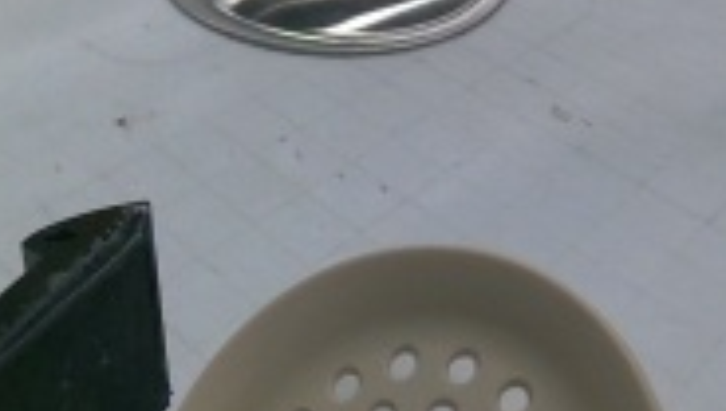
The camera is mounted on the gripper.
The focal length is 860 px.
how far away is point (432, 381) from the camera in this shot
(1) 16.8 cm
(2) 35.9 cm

(1)

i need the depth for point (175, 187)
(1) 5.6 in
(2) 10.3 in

(2)

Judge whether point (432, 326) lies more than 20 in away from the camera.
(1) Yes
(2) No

(2)

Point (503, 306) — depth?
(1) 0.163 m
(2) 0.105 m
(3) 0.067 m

(1)

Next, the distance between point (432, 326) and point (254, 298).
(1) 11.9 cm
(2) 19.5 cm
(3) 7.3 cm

(3)

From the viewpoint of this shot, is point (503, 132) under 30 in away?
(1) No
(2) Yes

(2)

